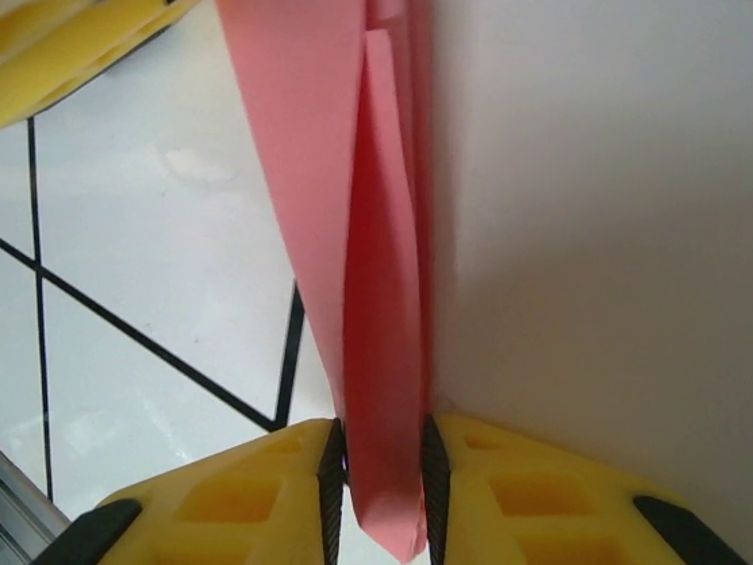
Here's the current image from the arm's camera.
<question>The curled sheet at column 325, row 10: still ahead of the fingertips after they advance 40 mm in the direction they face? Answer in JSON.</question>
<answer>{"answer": false}</answer>
